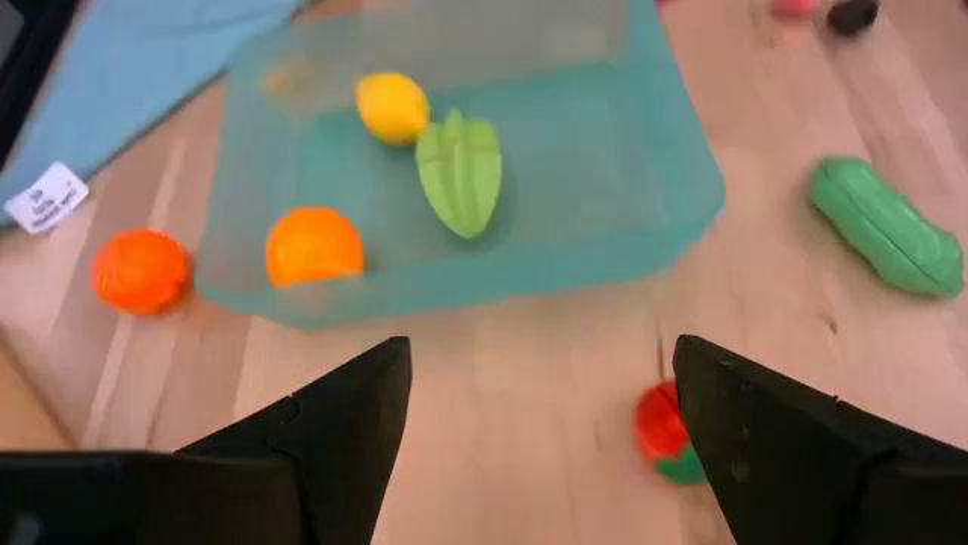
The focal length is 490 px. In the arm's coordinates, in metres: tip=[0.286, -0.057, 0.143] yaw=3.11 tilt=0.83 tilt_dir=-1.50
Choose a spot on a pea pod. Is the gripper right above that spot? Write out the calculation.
Pea pod: at (912, 250)
Spot straight below the gripper: (546, 452)
Gap right in the picture ~ 0.179 m
Gap up in the picture ~ 0.083 m
Picture right, in the arm's axes = (cos(yaw), sin(yaw)) = (cos(3.11), sin(3.11)) = (-1.000, 0.032)
Picture up, in the arm's axes = (-sin(yaw), cos(yaw)) = (-0.032, -1.000)
Move = gap right * picture right + gap up * picture up = 0.179 * (-1.000, 0.032) + 0.083 * (-0.032, -1.000) = (-0.182, -0.077) m
Target = tip + move = (0.286, -0.057) + (-0.182, -0.077) = (0.104, -0.134) m
Length of the move = sqrt((-0.182)**2 + (-0.077)**2) = 0.198 m
Lined up (within 0.02 m)? 0.198 >= 0.02, so no
